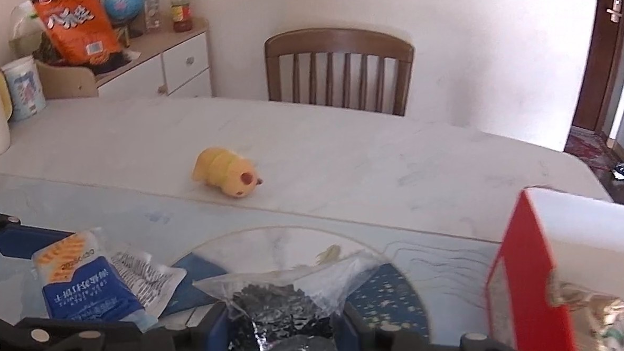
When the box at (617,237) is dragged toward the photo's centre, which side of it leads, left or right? left
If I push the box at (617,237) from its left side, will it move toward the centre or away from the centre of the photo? away from the centre
